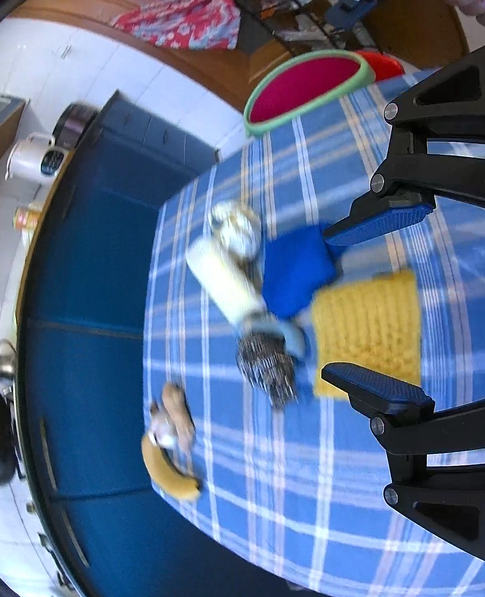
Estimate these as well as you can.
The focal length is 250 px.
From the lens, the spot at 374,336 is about 14.9 centimetres away.
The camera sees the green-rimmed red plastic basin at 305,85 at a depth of 37.3 centimetres.
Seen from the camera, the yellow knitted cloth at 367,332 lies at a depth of 15.2 centimetres.
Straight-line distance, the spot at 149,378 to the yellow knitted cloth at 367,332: 34.4 centimetres.
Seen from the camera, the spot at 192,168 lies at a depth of 112.3 centimetres.
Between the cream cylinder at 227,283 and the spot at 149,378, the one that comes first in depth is the cream cylinder at 227,283.
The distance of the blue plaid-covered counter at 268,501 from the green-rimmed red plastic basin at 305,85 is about 67.2 centimetres.
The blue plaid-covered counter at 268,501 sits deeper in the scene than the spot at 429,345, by 6.0 centimetres.
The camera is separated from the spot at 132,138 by 88.6 centimetres.
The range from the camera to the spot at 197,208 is 36.3 centimetres.
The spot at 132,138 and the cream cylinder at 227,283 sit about 107.2 centimetres from each other.
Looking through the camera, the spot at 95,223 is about 62.8 centimetres away.
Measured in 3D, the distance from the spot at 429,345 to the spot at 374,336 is 4.0 centimetres.
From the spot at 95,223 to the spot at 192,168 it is 67.3 centimetres.
